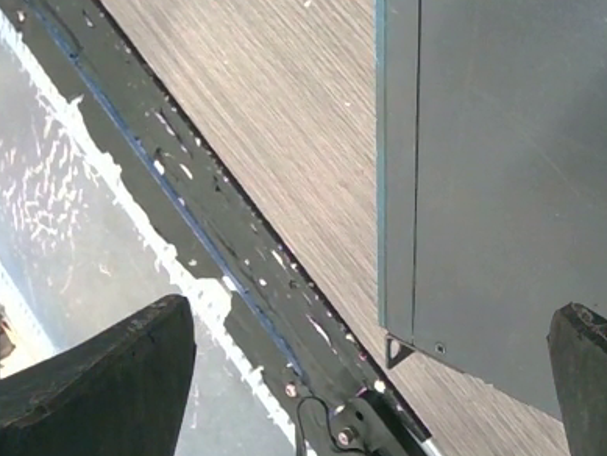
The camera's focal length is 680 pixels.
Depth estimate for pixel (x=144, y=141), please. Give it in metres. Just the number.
0.477

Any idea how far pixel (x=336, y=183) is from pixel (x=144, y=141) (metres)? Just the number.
0.185

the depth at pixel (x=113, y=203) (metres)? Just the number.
0.544

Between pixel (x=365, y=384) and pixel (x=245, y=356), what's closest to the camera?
pixel (x=365, y=384)

